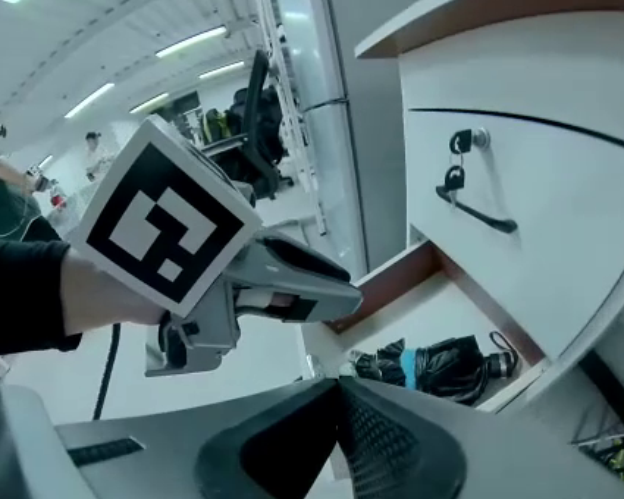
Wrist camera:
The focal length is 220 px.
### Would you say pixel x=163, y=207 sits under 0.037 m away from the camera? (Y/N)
N

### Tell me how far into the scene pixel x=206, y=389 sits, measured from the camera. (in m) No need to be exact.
0.66 m

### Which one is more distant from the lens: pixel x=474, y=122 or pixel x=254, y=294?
Pixel x=474, y=122

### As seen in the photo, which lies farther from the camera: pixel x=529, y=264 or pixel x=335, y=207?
Pixel x=335, y=207

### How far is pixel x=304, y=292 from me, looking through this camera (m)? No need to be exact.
0.14 m

